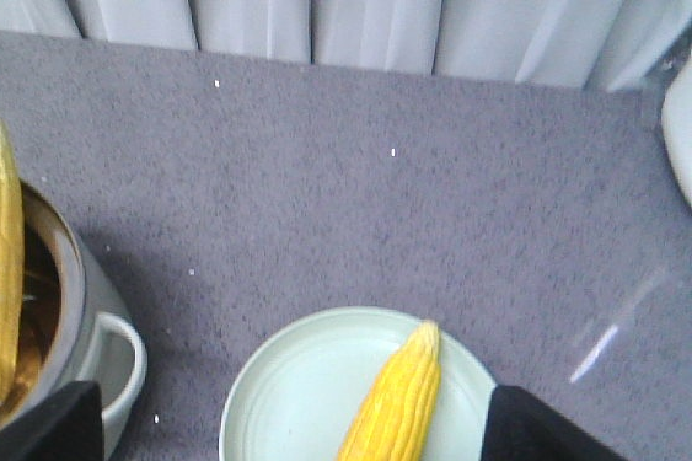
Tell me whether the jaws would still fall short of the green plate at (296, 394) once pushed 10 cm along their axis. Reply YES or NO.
YES
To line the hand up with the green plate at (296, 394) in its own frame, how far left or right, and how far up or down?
left: 0.3 cm, then down: 16.8 cm
